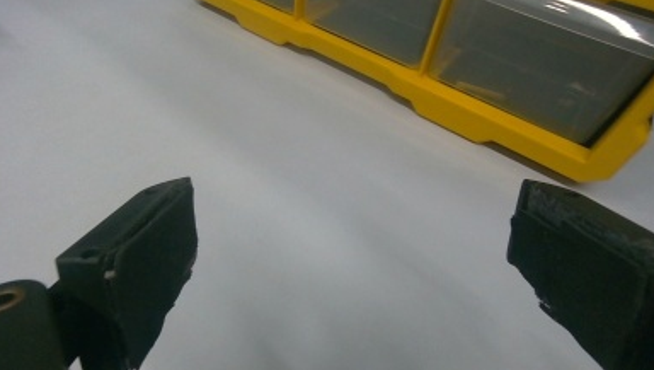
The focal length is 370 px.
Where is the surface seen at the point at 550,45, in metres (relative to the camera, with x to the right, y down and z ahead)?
(0.129, -0.081, 0.214)

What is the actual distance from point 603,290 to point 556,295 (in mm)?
12

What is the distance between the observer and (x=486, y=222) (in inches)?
8.75

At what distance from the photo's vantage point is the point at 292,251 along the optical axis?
19.6cm

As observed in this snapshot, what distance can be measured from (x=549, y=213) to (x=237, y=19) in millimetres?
337

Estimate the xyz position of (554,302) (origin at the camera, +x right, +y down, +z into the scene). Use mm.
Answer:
(48, 25, 81)

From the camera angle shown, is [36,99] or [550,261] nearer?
[550,261]

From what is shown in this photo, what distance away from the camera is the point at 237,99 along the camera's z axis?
276 mm

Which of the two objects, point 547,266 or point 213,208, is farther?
point 213,208

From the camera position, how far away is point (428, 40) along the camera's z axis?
0.847ft

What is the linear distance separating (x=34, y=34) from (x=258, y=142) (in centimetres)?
23.7

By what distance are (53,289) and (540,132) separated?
266 mm

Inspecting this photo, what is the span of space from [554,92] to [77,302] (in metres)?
0.260

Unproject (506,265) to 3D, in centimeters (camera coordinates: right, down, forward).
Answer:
(9.7, 4.3, 20.4)

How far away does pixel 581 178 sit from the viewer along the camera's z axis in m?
0.238

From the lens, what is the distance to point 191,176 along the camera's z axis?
0.222m

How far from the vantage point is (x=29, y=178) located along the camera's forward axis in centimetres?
20.8

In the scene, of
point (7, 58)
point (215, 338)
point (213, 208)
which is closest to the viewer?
point (215, 338)

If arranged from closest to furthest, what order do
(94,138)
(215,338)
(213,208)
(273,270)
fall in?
(215,338) → (273,270) → (213,208) → (94,138)

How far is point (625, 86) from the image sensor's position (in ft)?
0.678

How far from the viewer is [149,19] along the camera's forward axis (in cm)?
34.1

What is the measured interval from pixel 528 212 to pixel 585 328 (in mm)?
26

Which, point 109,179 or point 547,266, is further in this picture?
point 109,179
